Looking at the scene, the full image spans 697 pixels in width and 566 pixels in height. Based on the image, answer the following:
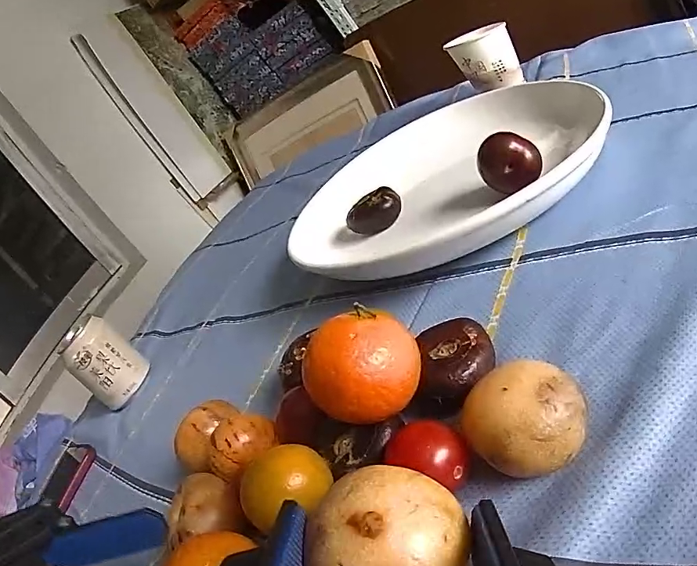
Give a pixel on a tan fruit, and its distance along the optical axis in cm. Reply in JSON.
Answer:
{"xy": [387, 549], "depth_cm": 9.7}

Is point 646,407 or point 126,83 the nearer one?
point 646,407

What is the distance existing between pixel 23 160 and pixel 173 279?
3.714ft

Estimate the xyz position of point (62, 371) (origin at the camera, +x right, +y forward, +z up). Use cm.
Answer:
(-84.6, 122.5, -21.1)

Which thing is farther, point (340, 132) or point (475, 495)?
point (340, 132)

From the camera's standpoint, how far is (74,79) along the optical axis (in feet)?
4.503

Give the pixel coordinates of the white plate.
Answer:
(575, 142)

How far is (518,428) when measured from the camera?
0.460 ft

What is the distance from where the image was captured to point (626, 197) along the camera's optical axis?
9.49 inches

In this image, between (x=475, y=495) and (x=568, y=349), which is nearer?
(x=475, y=495)

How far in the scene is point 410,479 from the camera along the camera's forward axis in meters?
0.112

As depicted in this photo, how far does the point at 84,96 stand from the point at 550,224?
1.654 meters

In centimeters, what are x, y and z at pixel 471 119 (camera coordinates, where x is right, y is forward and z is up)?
(11.0, 42.4, 15.7)

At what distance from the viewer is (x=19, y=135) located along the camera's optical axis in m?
1.263

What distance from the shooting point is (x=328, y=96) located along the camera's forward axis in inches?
57.11

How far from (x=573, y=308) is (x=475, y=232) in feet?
0.210

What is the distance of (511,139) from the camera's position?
276 mm

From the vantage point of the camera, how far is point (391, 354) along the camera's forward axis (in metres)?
0.173

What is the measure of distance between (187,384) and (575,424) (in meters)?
0.328
